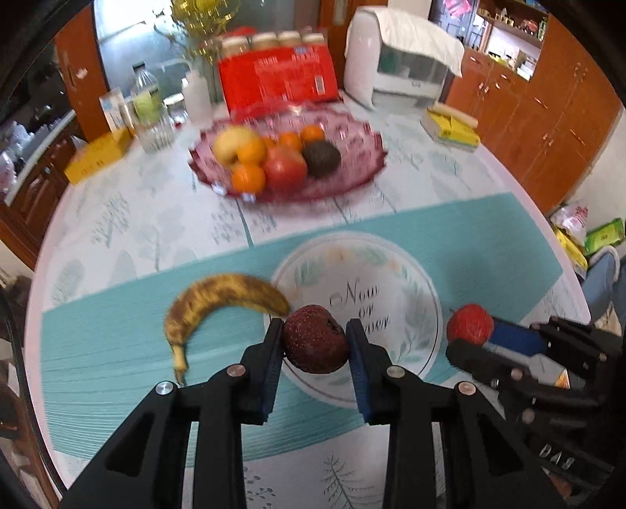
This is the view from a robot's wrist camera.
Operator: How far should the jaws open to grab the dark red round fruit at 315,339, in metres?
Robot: 0.029 metres.
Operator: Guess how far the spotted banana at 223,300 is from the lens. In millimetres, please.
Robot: 228 millimetres.
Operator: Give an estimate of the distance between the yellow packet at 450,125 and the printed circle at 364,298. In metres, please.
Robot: 0.489 metres.
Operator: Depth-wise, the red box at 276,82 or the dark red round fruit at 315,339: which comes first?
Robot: The dark red round fruit.
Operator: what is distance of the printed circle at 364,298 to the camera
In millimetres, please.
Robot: 264 millimetres.
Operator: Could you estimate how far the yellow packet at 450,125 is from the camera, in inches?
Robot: 17.0 inches.
